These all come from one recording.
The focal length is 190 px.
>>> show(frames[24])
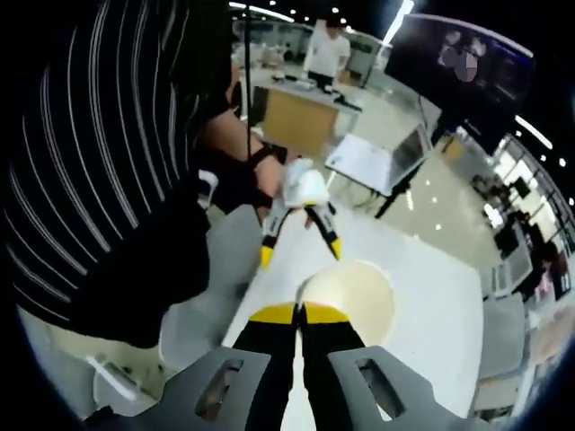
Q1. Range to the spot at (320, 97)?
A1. approx. 1.626 m

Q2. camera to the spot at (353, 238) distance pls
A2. approx. 0.672 m

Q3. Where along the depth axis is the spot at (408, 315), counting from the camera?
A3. approx. 0.527 m

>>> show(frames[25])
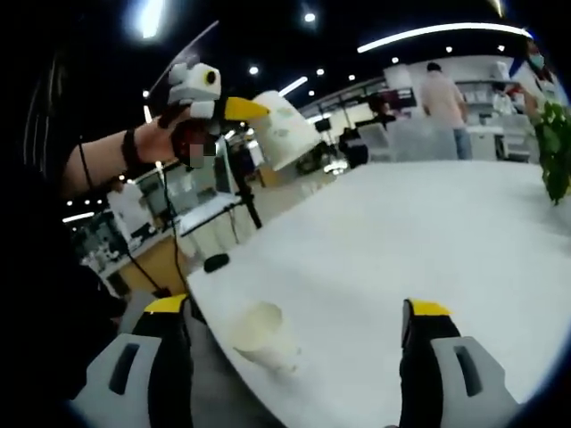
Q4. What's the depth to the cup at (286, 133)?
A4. approx. 0.182 m

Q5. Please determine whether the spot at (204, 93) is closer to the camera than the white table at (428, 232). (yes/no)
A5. yes

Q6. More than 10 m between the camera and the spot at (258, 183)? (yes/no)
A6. no

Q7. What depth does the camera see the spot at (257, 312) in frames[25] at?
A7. approx. 0.207 m

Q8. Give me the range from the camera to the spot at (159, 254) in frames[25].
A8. approx. 1.522 m

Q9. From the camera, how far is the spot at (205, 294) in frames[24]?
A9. approx. 0.385 m

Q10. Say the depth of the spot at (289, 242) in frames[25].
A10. approx. 0.569 m

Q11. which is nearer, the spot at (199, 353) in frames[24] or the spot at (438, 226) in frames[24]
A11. the spot at (199, 353) in frames[24]

